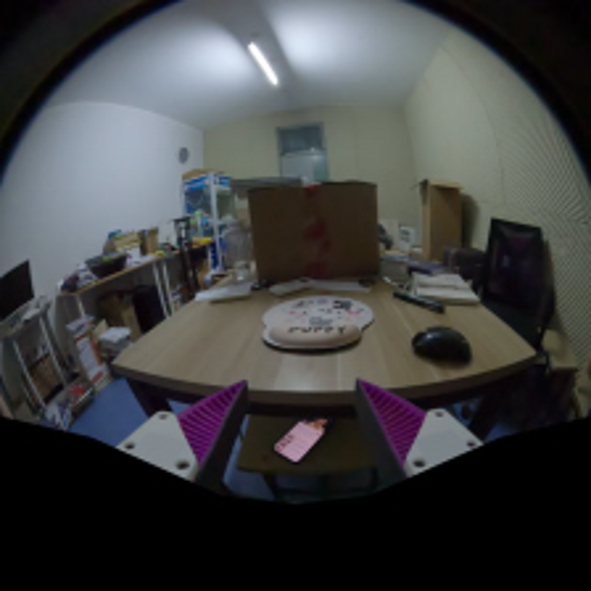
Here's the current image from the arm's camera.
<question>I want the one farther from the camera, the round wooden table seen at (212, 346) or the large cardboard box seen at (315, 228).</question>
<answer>the large cardboard box</answer>
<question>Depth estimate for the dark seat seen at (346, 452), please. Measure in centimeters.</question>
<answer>41.5 centimeters</answer>
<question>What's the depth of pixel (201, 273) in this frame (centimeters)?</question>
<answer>307.6 centimeters</answer>
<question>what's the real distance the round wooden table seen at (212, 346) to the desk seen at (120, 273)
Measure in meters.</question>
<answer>1.945 meters</answer>
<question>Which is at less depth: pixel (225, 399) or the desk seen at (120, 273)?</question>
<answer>pixel (225, 399)</answer>
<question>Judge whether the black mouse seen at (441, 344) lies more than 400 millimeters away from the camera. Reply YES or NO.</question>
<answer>NO</answer>
